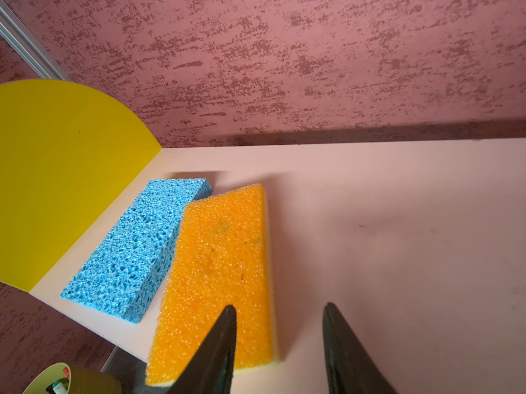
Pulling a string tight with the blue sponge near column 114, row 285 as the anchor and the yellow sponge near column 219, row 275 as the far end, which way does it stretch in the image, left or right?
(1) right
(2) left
1
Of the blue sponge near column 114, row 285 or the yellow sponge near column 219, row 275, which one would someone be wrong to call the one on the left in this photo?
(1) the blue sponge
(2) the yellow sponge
2
